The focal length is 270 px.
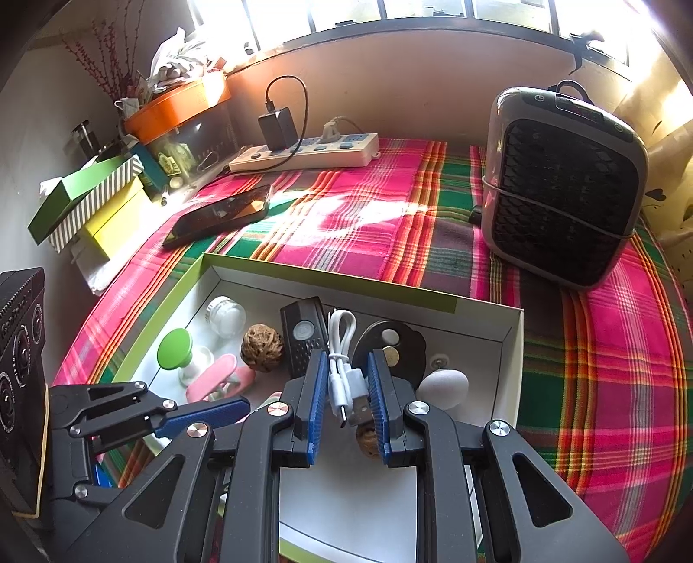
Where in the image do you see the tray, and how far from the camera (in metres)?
[511,338], 0.125 metres

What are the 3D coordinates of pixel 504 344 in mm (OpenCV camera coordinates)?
(95, 32, 136)

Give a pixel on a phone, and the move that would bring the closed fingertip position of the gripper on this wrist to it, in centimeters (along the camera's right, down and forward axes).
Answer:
(217, 217), offset (-16.2, -13.0, 17.2)

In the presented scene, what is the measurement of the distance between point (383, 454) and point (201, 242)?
31.3 cm

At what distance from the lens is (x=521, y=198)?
134mm

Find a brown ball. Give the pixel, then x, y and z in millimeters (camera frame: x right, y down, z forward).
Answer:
[262, 347], at (-47, 33, 148)

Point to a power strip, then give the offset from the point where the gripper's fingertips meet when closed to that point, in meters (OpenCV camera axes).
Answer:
(303, 154), offset (-0.060, -0.234, 0.218)

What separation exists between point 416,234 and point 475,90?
302mm

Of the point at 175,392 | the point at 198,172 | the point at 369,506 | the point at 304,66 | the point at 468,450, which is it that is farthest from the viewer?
the point at 198,172

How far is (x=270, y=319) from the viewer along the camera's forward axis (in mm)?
192

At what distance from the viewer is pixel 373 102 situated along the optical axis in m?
0.383

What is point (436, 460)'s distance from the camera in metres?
0.056

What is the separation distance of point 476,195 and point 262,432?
288mm

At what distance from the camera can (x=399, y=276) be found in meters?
0.196

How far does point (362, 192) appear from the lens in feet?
0.922

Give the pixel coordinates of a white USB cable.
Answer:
(342, 347)

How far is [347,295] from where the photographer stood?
0.170 meters

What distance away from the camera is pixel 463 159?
31.1cm

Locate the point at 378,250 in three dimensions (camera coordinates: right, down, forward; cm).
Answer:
(2.8, -3.4, 21.9)

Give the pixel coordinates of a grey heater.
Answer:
[563,182]

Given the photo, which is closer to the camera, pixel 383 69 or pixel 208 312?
pixel 208 312

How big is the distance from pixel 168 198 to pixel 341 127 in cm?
38.6

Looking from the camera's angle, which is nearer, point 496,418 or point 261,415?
point 261,415
